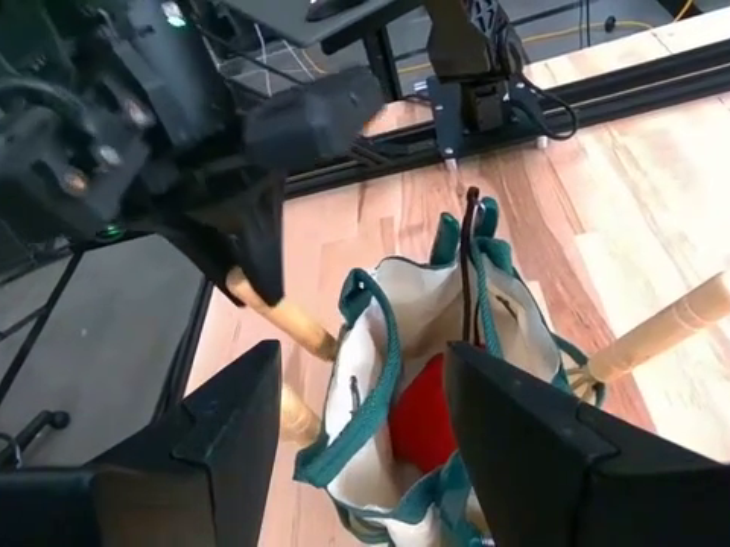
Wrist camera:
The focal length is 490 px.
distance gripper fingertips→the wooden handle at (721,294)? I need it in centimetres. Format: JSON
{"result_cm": 18.8}
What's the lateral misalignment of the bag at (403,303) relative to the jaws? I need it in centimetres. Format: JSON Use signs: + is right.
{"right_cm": 4.4}
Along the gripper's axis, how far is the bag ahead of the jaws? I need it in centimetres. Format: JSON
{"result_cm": 21.7}
